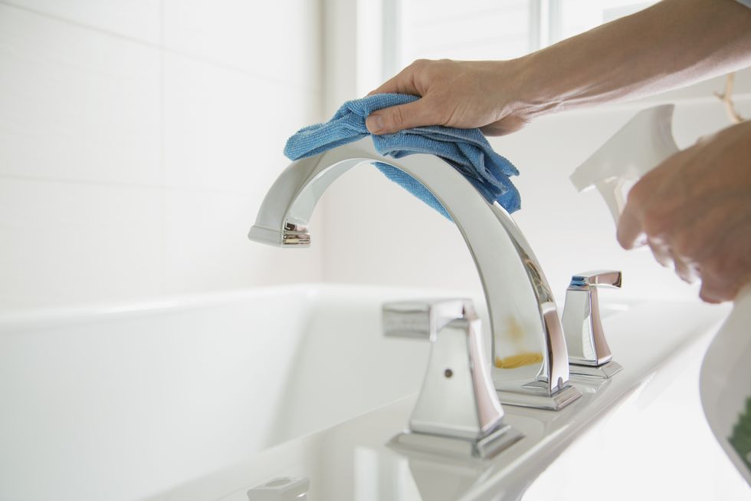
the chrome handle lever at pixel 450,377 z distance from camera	60.9 cm.
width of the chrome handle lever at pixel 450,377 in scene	7.2 cm.
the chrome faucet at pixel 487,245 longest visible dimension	26.1 cm.
